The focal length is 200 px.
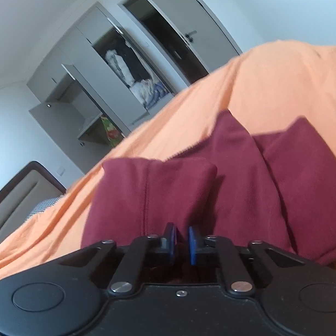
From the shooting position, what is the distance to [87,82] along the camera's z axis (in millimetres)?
2565

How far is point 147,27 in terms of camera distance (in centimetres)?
230.0

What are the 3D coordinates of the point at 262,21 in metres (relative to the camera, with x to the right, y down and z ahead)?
(1.042, -1.713, 1.744)

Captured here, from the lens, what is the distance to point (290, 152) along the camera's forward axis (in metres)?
0.162

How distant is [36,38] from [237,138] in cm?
341.1

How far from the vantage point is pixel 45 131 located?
103.58 inches

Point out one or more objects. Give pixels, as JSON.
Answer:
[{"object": "dark red garment", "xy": [248, 181]}]

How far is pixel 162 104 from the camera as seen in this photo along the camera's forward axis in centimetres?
268.5

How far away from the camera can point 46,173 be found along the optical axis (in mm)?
2092

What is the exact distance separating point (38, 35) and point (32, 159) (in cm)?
186.8

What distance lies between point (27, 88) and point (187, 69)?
2.606 metres

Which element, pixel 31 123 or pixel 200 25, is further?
pixel 31 123

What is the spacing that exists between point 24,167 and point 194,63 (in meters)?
2.597

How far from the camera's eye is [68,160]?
2.780 m

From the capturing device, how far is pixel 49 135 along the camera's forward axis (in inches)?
104.95

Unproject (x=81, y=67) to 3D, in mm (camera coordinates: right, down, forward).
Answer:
(-1253, -1440, 2516)

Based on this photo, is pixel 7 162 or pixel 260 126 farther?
pixel 7 162
